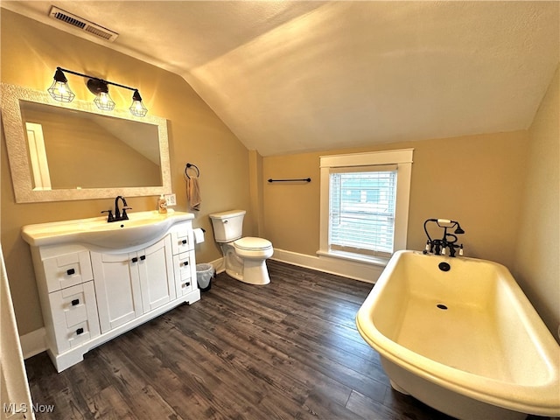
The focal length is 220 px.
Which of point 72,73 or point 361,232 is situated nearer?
point 72,73

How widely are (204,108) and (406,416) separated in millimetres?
3197

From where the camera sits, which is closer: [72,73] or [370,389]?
[370,389]

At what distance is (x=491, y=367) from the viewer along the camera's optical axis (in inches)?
51.6

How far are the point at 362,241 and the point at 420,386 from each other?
1824 millimetres

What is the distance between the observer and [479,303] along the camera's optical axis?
1.90 metres

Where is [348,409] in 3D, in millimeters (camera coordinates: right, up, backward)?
(372, -1083, -1208)

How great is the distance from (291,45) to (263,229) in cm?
247

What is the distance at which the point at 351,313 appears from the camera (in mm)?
2084

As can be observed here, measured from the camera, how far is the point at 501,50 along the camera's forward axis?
1.40 m

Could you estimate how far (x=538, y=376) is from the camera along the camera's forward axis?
914 millimetres

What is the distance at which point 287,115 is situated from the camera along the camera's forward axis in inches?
98.7

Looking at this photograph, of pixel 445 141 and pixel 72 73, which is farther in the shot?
pixel 445 141

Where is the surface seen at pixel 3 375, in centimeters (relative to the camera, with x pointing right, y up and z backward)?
(-98, -59, -79)

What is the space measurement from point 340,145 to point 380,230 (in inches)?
43.7

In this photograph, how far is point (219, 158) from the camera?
292cm

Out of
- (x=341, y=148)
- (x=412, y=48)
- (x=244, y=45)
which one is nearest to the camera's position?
(x=412, y=48)

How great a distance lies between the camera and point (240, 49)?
1871 mm

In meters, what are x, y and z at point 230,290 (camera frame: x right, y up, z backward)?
(-0.57, -0.92, -2.55)

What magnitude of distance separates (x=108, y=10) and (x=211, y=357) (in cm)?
248

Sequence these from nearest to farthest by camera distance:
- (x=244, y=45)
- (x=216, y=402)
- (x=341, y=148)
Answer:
(x=216, y=402) < (x=244, y=45) < (x=341, y=148)

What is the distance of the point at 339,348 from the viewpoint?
165 cm

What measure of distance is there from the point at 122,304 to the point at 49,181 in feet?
3.54
